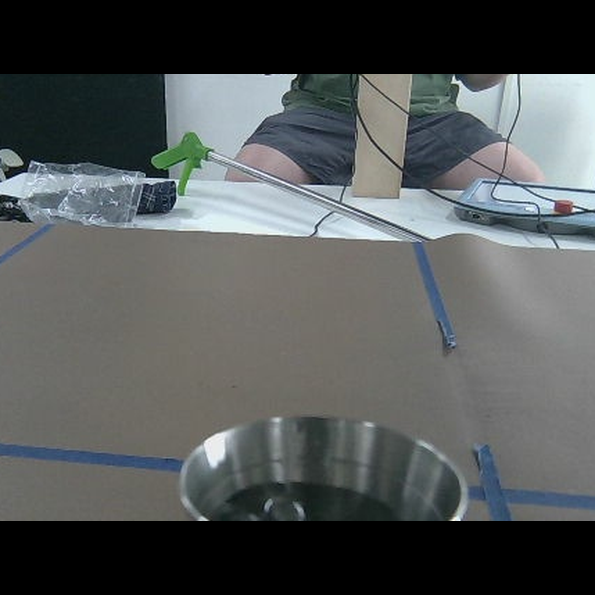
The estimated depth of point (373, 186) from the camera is 127.2cm.
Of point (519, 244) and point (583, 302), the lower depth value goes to point (583, 302).
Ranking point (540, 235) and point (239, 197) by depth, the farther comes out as point (239, 197).
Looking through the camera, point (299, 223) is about 110.4cm away.
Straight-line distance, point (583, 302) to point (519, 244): 50.4cm.
